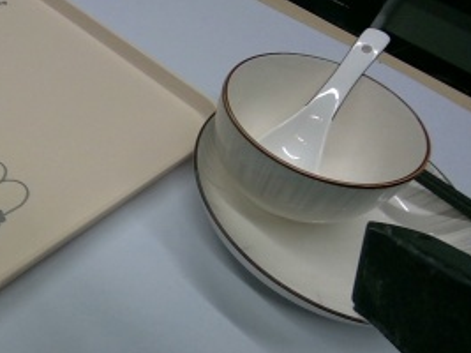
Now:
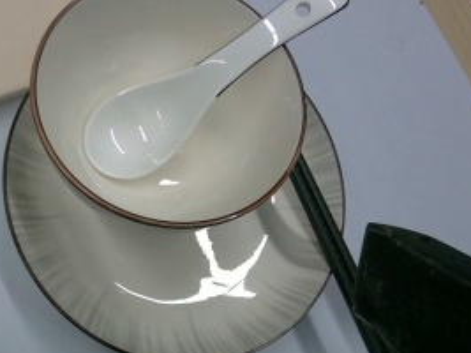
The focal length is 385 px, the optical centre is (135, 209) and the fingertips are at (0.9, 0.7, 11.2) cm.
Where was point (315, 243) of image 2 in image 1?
[444, 213]
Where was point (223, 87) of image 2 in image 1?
[336, 111]
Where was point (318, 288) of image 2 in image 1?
out of view
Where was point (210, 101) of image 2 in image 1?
[329, 123]
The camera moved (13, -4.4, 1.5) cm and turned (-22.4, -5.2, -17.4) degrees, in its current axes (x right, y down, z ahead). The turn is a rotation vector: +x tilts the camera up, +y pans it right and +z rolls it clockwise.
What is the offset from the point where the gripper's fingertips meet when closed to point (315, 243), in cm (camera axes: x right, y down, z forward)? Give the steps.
In image 1: (444, 213)
Lens distortion: small
With the camera's turn undone = (444, 213) rotated by (22.4, 5.2, 17.4) degrees = (521, 164)
Disparity in x = 521 - 315 = 206 px
Pixels from centre = 521 - 135 = 386 px
Depth = (focal length × move right - pixels from centre × move ahead) / disparity = (385 × 13 - 386 × 1.5) / 206 = (5005 - 579) / 206 = 4426 / 206 = 21.5 cm
Right of the camera = (x - centre x) × depth / focal length = (315 - 135) × 21.5 / 385 = 10.1 cm
Down from the camera = (y - centre y) × depth / focal length = (243 - 209) × 21.5 / 385 = 1.9 cm
From the fingertips = (right, down, depth) - fingertips = (10.1, 1.9, 21.5) - (0.9, 0.7, 11.2) = (9.2, 1.2, 10.3) cm
Between the fingers? no
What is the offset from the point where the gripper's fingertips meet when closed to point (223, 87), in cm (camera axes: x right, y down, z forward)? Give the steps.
In image 1: (336, 111)
Lens distortion: small
With the camera's turn undone = (336, 111) rotated by (22.4, 5.2, 17.4) degrees = (474, 7)
Disparity in x = 474 - 223 = 251 px
Pixels from centre = 474 - 135 = 339 px
Depth = (focal length × move right - pixels from centre × move ahead) / disparity = (385 × 13 - 339 × 1.5) / 251 = (5005 - 508.5) / 251 = 4496.5 / 251 = 17.9 cm
Right of the camera = (x - centre x) × depth / focal length = (223 - 135) × 17.9 / 385 = 4.1 cm
Down from the camera = (y - centre y) × depth / focal length = (87 - 209) × 17.9 / 385 = -5.7 cm
From the fingertips = (right, down, depth) - fingertips = (4.1, -5.7, 17.9) - (0.9, 0.7, 11.2) = (3.2, -6.4, 6.7) cm
Between the fingers? no
